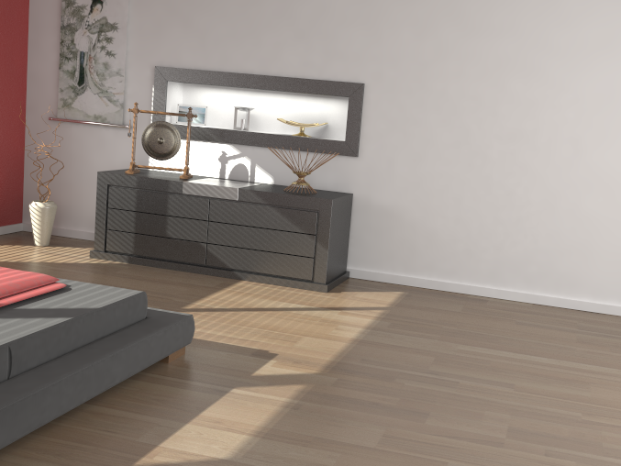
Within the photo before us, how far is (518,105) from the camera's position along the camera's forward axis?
531 cm

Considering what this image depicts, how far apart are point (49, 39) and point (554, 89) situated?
379 cm

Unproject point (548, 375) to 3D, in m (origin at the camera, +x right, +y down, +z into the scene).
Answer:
(1.15, 0.69, 3.89)

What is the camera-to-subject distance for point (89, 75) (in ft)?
20.5

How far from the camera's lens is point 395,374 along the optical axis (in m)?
3.74

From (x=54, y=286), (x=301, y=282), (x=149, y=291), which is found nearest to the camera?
(x=54, y=286)

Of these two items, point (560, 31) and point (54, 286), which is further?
point (560, 31)

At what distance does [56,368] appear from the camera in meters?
2.96

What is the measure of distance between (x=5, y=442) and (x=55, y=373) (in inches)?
13.4

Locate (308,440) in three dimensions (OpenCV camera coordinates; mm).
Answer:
(-5, 747, 2942)

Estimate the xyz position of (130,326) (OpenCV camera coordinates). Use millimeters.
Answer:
(-768, 399, 3552)

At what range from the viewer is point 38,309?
128 inches

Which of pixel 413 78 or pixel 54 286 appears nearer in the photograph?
pixel 54 286

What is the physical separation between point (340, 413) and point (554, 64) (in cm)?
306

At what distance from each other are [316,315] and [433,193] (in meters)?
1.40

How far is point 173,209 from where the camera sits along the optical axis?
5.56 m

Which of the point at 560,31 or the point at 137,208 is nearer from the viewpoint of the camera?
the point at 560,31

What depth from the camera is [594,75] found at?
513cm

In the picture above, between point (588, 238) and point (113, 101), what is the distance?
360cm

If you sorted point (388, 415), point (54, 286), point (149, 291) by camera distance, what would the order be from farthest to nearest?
point (149, 291) → point (54, 286) → point (388, 415)

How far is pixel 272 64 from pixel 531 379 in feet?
10.00

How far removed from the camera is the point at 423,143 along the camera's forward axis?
554 centimetres

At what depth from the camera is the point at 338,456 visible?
9.28 feet
